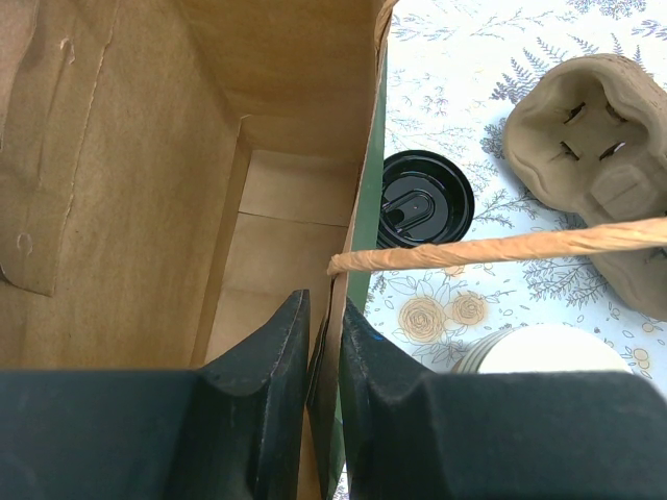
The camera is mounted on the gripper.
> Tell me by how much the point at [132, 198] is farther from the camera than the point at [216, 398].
The point at [132, 198] is 17.5 cm farther back.
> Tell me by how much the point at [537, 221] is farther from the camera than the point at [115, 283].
The point at [537, 221] is 15.8 cm farther back.
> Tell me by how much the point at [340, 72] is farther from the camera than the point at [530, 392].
The point at [340, 72] is 21.7 cm farther back.
